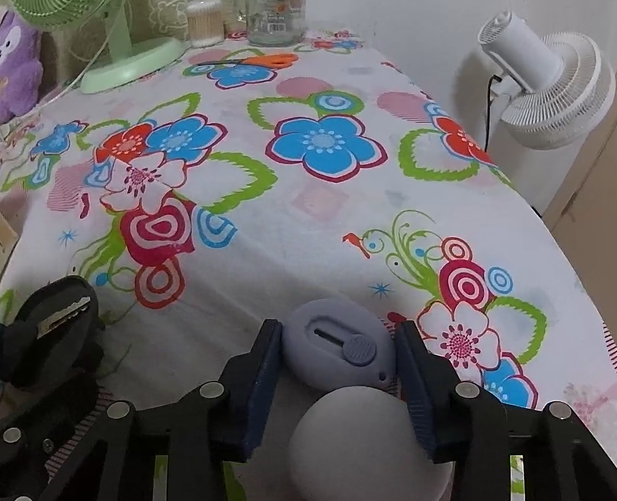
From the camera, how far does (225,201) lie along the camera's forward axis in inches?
6.93

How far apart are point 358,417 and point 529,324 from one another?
9.9 cm

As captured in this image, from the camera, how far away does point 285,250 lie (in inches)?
6.07

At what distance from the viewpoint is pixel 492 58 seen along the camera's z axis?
438mm

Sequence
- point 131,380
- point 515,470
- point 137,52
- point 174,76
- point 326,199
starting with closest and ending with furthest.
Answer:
point 515,470 < point 131,380 < point 326,199 < point 174,76 < point 137,52

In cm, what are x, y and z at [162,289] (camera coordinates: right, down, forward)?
(-7.0, 1.9, 14.1)

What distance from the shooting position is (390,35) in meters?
0.500

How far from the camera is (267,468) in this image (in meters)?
0.095

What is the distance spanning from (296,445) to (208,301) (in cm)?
7.4

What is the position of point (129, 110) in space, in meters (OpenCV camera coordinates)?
(-0.186, -0.141, 0.267)

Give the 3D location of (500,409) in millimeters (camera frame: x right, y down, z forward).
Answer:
(47, 40, 62)

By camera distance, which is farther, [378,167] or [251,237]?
[378,167]

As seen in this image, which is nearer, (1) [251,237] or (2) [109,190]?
(1) [251,237]

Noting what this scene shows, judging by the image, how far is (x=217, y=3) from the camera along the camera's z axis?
0.355 metres

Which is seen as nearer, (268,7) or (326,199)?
(326,199)

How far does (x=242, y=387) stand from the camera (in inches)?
3.20

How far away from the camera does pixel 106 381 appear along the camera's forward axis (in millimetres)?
112

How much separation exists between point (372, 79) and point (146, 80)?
0.883 ft

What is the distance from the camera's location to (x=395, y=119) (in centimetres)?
23.6

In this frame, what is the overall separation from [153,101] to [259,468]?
321mm

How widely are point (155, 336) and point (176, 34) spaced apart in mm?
535

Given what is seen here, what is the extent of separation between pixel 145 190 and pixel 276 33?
304 millimetres

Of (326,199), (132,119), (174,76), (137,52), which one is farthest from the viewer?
(137,52)
